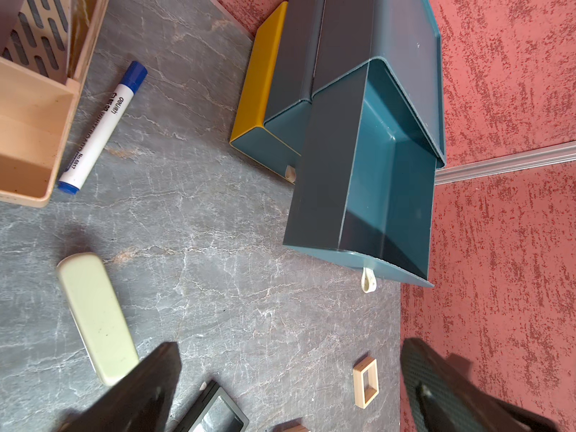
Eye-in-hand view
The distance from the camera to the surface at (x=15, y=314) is 19.3 cm.
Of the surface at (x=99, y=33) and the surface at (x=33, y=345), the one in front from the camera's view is the surface at (x=33, y=345).
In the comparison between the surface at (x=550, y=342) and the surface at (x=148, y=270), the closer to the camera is the surface at (x=148, y=270).
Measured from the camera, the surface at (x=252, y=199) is 36.7 cm away.
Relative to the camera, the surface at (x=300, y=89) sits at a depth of 24.7 cm.
